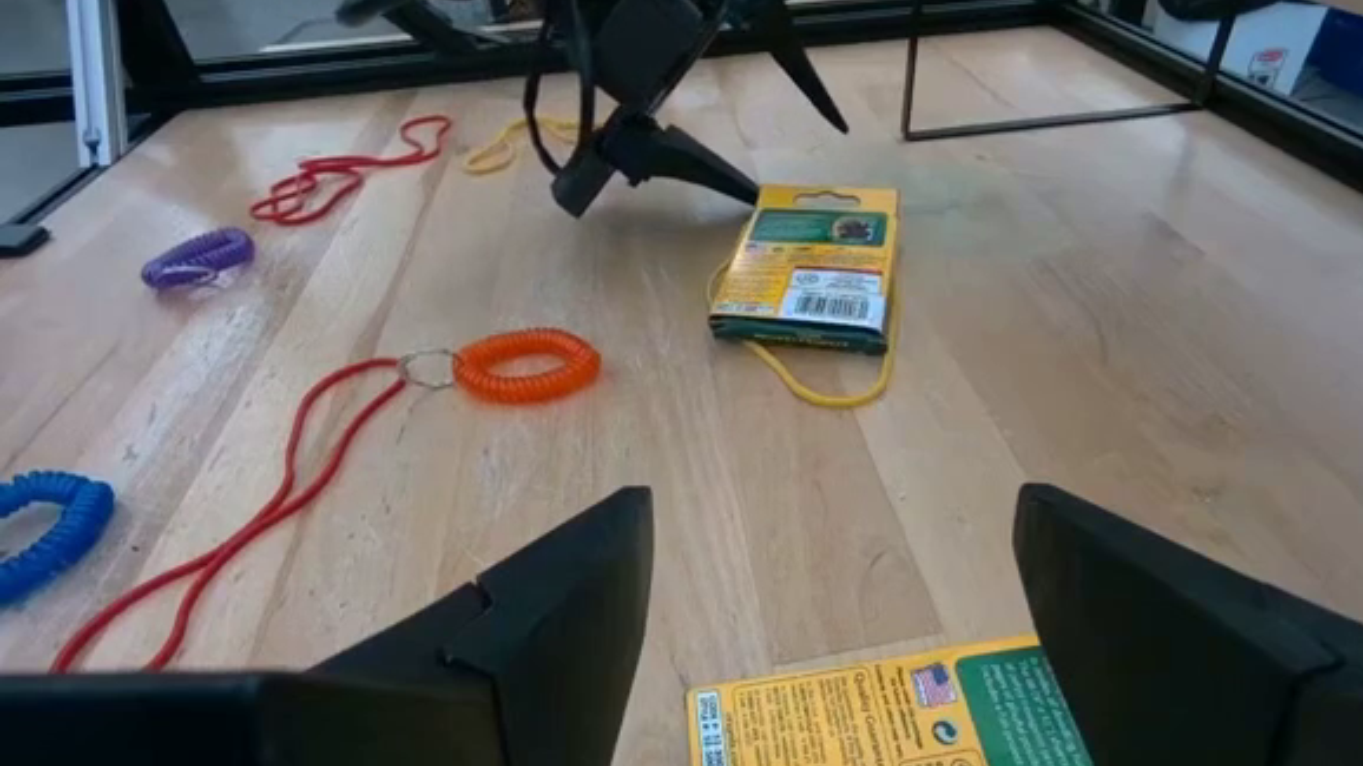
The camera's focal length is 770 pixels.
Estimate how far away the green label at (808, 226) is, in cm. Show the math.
Actual size ≈ 6.1 cm
Opposite edges: (756, 224), (885, 229)
Size in the image = sqrt((885 - 756)^2 + (229 - 224)^2) = 129 px
Depth = focal length * actual size / size in the image = 770 * 6.1 / 129 = 36.4 cm
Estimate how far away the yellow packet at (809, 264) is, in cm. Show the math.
Actual size ≈ 7.1 cm
Opposite edges: (734, 258), (891, 272)
Size in the image = sqrt((891 - 734)^2 + (272 - 258)^2) = 158 px
Depth = focal length * actual size / size in the image = 770 * 7.1 / 158 = 34.6 cm
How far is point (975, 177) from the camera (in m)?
0.437
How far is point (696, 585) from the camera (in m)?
0.226
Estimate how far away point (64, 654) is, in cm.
21.7
